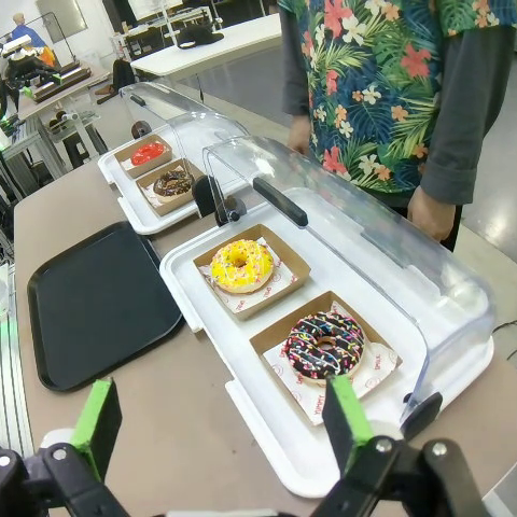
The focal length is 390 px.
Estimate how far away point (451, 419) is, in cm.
34.8
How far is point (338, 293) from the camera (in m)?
0.517
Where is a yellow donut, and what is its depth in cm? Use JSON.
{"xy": [242, 264], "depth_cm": 58.5}
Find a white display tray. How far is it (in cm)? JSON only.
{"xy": [297, 449], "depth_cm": 38.4}
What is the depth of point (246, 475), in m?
0.388
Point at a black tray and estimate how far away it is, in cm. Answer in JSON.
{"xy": [101, 304], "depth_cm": 65.3}
